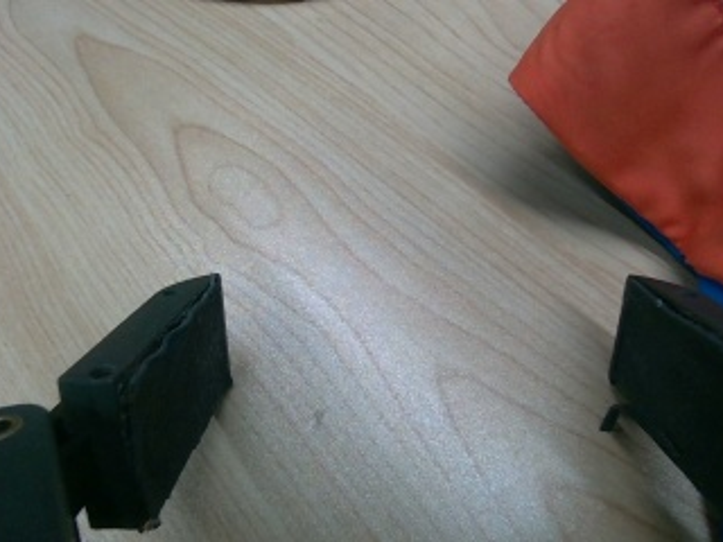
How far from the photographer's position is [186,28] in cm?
15.8

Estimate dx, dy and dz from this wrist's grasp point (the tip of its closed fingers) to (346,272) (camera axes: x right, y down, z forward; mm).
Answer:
(-16, -6, 0)

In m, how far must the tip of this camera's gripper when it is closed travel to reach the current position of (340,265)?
0.02

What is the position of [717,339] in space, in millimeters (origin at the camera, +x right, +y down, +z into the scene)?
(47, 9, 64)

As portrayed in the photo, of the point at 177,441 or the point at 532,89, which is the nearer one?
the point at 177,441

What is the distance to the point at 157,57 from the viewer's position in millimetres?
152

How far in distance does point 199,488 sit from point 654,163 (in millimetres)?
111

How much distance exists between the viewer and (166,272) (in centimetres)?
11.4

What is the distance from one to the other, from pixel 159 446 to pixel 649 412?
74mm

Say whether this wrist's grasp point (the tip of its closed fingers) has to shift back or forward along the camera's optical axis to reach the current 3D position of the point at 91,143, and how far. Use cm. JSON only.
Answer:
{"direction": "forward", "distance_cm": 2.3}

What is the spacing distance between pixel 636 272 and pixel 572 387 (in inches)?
1.30

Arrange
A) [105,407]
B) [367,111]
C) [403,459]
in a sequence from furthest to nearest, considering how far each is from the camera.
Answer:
1. [367,111]
2. [403,459]
3. [105,407]

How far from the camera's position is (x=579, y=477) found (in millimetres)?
90

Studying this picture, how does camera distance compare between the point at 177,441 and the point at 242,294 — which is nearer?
the point at 177,441

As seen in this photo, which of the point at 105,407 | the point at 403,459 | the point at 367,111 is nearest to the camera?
the point at 105,407

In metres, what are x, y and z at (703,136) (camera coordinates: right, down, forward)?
(0.067, -0.026, 0.094)

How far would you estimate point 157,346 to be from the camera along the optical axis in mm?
67

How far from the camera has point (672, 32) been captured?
89 mm

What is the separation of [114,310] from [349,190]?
61 millimetres

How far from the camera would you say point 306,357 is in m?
0.10

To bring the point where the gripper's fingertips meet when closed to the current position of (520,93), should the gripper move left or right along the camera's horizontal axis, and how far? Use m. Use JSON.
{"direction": "right", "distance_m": 0.021}

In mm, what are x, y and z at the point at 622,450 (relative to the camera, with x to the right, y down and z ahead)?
(50, 34, 92)

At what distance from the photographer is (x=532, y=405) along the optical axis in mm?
96

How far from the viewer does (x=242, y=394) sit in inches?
3.93

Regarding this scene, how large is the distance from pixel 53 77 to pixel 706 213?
0.18 metres

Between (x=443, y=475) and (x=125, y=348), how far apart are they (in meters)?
0.06
